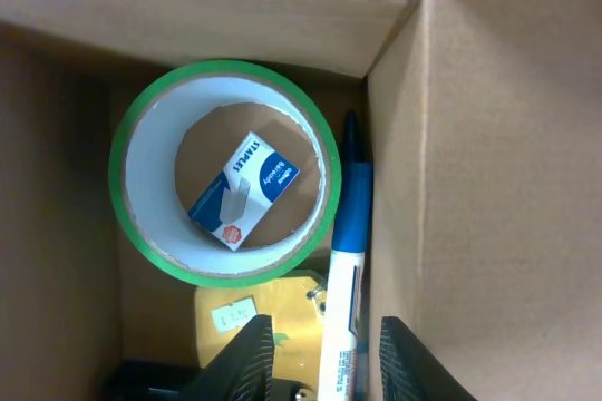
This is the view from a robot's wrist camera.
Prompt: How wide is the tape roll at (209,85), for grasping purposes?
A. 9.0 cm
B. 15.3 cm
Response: A

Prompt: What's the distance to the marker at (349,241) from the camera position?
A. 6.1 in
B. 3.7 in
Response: A

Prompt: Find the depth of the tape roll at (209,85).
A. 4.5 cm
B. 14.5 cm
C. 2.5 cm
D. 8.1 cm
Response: B

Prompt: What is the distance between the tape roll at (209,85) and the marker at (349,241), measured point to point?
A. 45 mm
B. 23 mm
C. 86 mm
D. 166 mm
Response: C

